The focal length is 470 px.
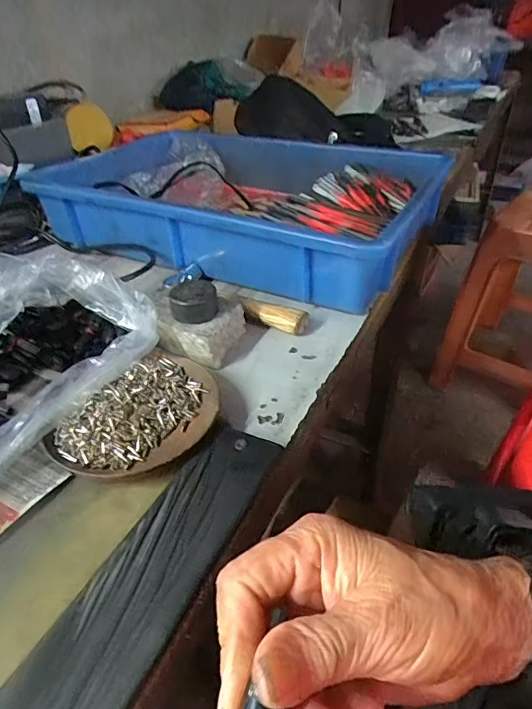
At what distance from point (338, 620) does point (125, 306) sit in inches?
11.39

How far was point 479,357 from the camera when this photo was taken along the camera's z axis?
1237 millimetres

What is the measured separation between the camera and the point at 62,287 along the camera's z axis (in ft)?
1.230

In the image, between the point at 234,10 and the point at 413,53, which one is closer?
the point at 234,10

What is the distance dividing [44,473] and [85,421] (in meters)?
0.039

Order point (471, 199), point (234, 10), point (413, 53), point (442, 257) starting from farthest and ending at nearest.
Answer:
point (471, 199) > point (442, 257) > point (413, 53) > point (234, 10)

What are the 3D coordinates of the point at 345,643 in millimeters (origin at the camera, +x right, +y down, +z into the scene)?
(27, 99, 159)

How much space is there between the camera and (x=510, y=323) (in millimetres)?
1513

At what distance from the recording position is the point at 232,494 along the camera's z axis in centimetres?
26.7

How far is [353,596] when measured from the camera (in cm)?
17.6

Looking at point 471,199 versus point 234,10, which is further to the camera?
point 471,199

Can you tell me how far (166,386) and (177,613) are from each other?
15.5cm

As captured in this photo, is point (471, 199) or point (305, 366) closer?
point (305, 366)

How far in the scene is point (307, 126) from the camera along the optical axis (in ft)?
2.519

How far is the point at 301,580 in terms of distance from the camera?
0.184 meters

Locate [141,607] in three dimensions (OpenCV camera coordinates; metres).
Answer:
(-0.058, 0.117, 0.216)

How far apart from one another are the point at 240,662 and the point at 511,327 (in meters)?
1.594

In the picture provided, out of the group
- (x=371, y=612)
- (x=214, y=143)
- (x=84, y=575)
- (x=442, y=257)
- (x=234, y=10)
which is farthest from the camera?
(x=442, y=257)

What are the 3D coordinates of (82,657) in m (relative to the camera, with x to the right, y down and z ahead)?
(-0.079, 0.130, 0.200)

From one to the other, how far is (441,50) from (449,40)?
8.3 cm

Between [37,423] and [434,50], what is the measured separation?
58.39 inches

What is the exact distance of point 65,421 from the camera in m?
0.303

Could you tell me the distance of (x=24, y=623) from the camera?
0.220m
